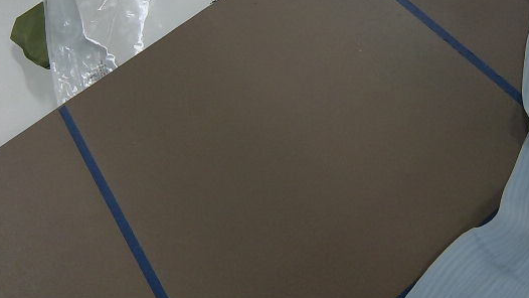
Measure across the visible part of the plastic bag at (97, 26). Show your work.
True span ≈ 14.2 cm
Endpoints: (46, 34), (144, 20)
Span in pixels = sqrt((144 - 46)^2 + (34 - 20)^2) = 99 px
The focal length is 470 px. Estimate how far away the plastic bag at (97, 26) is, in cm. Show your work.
Depth = focal length * true span / span in pixels = 470 * 14.2 / 99 = 67.4 cm
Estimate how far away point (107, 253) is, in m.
0.471
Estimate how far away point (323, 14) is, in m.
0.570
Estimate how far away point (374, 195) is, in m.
0.459
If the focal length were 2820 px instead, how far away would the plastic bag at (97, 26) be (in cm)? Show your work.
Depth = focal length * true span / span in pixels = 2820 * 14.2 / 99 = 404.5 cm
